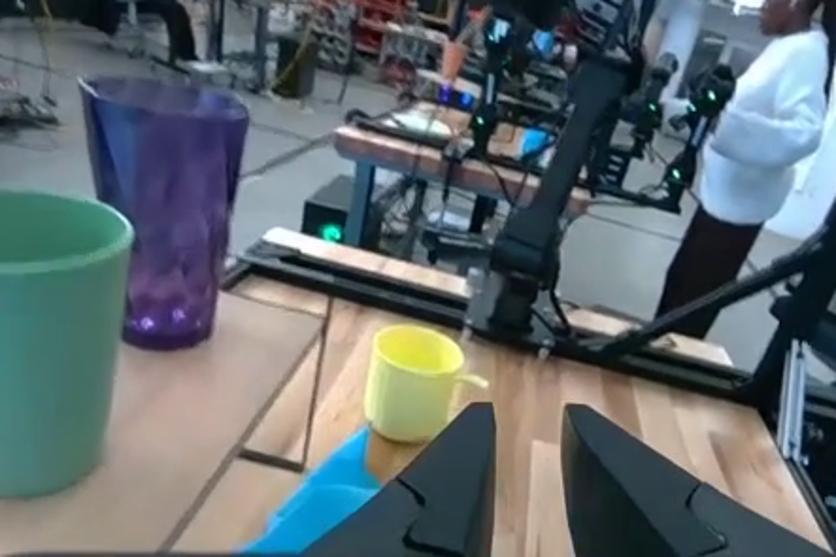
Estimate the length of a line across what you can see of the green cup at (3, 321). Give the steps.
True size ≈ 13.3 cm
Edges: (3, 191), (3, 495)
Size in pixels = 495 - 191 = 304 px
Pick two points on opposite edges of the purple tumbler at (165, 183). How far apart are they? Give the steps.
True size ≈ 16.4 cm
Edges: (165, 84), (165, 348)
Size in pixels = 348 - 84 = 264 px
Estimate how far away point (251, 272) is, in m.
0.838
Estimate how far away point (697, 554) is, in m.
0.059
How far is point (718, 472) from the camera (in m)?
0.690
